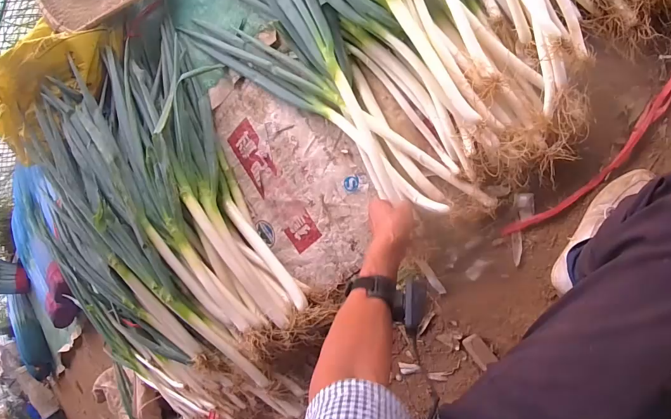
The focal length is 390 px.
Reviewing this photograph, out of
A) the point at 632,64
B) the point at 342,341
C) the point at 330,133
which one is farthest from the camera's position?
the point at 330,133

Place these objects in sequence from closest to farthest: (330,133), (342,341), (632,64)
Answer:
(342,341) < (632,64) < (330,133)

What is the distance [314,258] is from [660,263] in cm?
70.0

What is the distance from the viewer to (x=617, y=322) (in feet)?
0.775

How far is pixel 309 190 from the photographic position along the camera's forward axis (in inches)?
32.40

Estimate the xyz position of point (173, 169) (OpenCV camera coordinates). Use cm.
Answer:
(-35.9, -8.0, 79.8)

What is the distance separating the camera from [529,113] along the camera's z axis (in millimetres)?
550

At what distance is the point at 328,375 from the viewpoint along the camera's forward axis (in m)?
0.392

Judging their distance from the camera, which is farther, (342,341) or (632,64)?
(632,64)

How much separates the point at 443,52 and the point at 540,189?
0.286 m

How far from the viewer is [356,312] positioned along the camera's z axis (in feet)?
1.447

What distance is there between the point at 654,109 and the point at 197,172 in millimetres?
930

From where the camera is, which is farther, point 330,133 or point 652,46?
point 330,133

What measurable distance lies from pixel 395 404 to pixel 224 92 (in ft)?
2.661

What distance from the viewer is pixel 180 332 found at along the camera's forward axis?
2.865 feet

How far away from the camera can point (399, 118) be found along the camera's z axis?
2.293 feet

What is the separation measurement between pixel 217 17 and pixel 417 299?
825mm

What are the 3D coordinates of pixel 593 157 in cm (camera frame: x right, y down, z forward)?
(44.1, -8.9, 56.5)

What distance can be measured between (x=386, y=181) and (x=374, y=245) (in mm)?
164

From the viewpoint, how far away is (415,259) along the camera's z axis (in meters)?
0.732

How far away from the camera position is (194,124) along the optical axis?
2.934ft

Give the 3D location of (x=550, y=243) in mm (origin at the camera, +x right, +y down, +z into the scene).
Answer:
(377, 65, 615)
